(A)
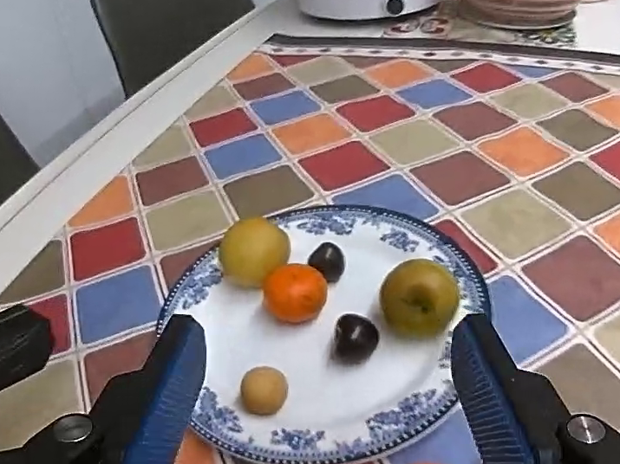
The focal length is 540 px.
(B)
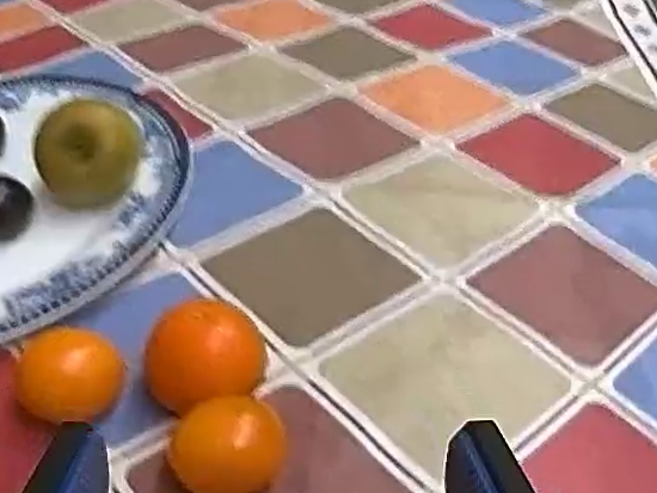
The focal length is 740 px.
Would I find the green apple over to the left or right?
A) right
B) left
B
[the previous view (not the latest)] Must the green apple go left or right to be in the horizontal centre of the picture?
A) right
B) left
B
